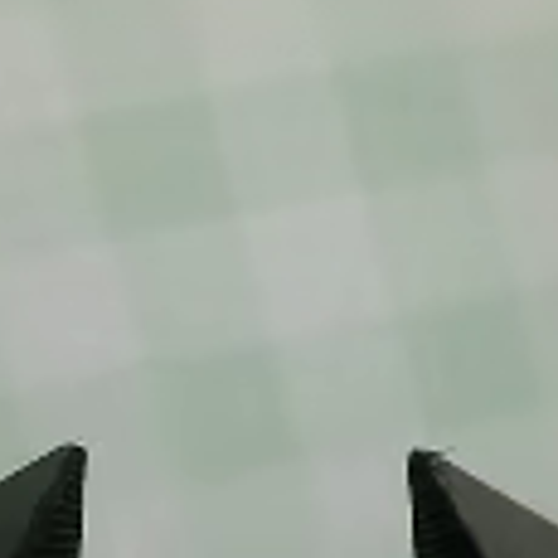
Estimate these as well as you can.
Compute the depth of the surface at (245, 235) in camera coordinates. Round it.

Around 35 centimeters.

Tell me the distance between the camera and the surface at (26, 152). Round it.

Around 35 centimeters.

So how far away from us is the surface at (230, 545) in this picture? Round it.

Around 35 centimeters.

what is distance of the surface at (390, 366) to the camera
Round it.

Around 36 centimeters.

I want to know how far the surface at (376, 36) is from the camera. Round it.

Around 36 centimeters.

Estimate depth: the surface at (26, 128). Round it.

Around 35 centimeters.

Camera-to-surface at (177, 191) range? Round it.

Around 35 centimeters.

Give the 3D distance separating the surface at (376, 36) and the surface at (230, 545). Round it.

Around 16 centimeters.

